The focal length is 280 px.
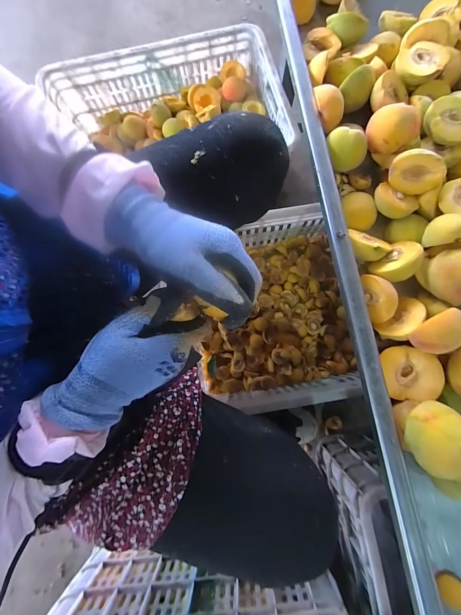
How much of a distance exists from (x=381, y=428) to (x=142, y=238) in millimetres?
300

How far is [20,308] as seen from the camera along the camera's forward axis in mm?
181

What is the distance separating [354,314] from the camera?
0.319 m

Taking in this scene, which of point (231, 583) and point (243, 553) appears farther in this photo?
point (231, 583)

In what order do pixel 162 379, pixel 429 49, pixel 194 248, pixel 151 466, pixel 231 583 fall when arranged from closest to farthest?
pixel 194 248 → pixel 162 379 → pixel 151 466 → pixel 429 49 → pixel 231 583

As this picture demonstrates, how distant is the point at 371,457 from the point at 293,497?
0.400 metres

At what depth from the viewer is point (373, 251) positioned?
13.27 inches

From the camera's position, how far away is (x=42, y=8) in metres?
0.998

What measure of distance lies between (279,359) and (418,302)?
296mm

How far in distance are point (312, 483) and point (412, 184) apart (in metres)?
0.364

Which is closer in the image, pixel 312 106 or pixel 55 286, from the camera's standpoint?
pixel 55 286

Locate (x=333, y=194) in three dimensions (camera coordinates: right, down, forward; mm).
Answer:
(131, -145, 338)

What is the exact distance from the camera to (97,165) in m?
0.213

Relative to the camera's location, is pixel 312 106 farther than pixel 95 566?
No

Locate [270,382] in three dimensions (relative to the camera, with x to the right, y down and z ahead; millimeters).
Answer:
(82, 143, 583)

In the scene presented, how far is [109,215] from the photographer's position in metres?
0.223

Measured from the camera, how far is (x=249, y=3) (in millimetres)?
917

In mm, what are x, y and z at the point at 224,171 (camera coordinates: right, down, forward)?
(-6, -174, 336)

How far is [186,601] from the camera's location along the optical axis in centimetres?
55.3

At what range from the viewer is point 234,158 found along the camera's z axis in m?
0.333

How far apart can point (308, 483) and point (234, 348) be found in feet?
1.048

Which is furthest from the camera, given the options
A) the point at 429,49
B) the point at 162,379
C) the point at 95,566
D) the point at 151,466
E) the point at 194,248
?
the point at 95,566

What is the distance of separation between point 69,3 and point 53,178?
1.391 metres
